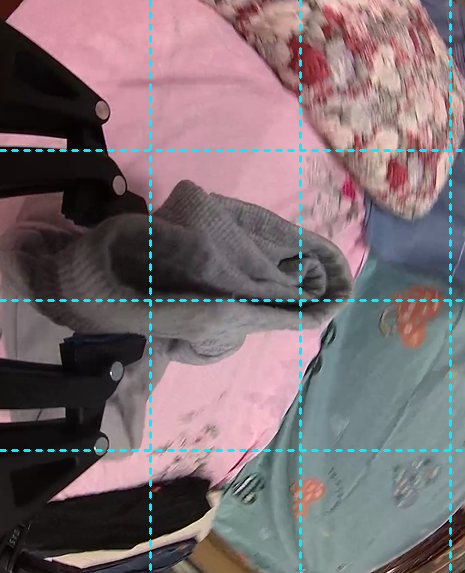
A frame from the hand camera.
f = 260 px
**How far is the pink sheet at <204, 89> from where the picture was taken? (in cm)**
About 22.8 cm.

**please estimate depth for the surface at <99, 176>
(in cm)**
About 6.5 cm.

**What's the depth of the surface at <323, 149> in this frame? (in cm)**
About 38.7 cm.

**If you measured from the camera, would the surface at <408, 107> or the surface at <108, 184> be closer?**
The surface at <108, 184>.

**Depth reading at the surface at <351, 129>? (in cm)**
About 31.0 cm.

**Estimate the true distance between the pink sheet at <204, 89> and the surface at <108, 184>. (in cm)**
About 24.8 cm.

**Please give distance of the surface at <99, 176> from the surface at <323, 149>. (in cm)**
About 43.3 cm.

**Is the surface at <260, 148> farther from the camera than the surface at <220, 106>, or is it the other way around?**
The surface at <260, 148>.

